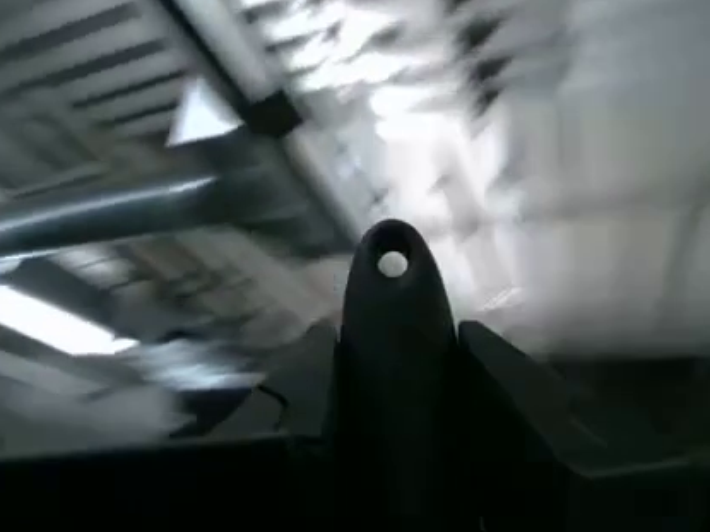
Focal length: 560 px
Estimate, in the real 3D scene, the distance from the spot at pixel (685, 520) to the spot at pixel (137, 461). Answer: 1.7 inches
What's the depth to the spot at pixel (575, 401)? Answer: 2.9 inches
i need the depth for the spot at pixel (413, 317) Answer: 4.1 inches
